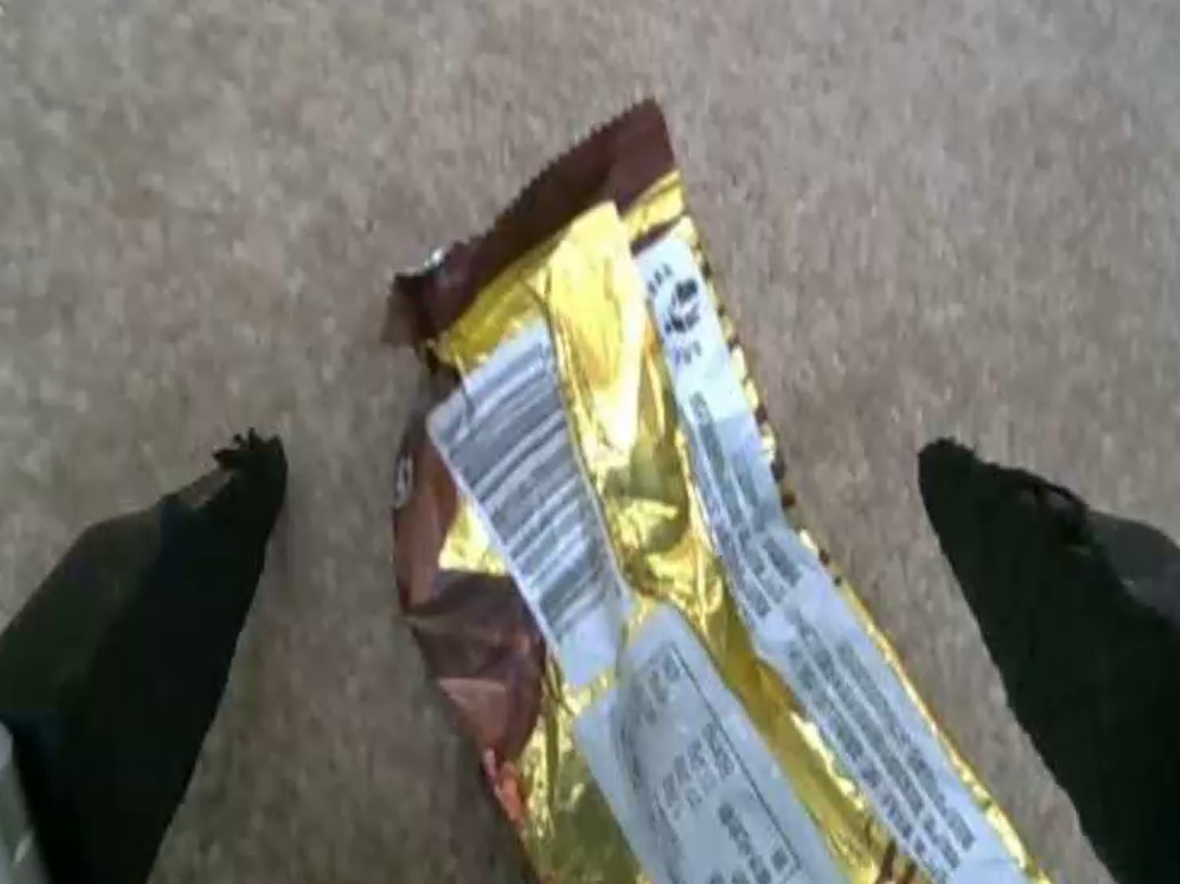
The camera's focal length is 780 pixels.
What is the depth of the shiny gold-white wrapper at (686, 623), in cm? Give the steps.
Real span: about 7.2 cm
Endpoints: (468, 735), (828, 552)
Apparent span = sqrt((828 - 468)^2 + (735 - 552)^2) = 404 px
Distance = focal length * real span / apparent span = 780 * 7.2 / 404 = 13.9 cm
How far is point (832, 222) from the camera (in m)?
0.187
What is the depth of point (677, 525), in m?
0.138
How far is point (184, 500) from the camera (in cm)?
10.0
